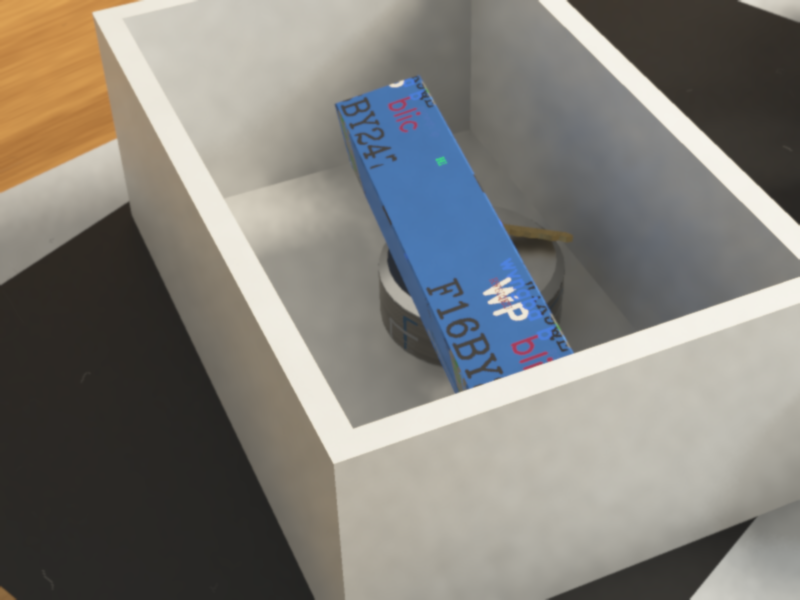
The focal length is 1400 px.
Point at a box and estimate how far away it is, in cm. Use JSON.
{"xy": [446, 238], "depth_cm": 57.3}
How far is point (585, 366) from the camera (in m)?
0.467
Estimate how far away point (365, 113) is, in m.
0.639
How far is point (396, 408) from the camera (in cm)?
61.5
